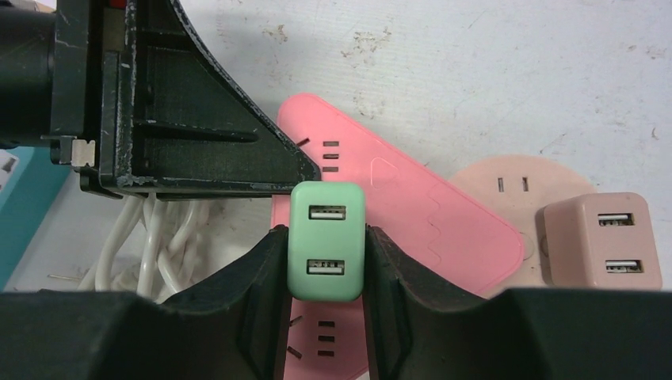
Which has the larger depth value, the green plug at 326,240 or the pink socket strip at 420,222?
pink socket strip
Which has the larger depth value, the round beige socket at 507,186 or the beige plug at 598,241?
round beige socket
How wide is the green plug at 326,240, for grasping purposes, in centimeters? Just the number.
2.5
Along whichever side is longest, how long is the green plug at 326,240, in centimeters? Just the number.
3.9
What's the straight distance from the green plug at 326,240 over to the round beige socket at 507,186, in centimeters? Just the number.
12.2
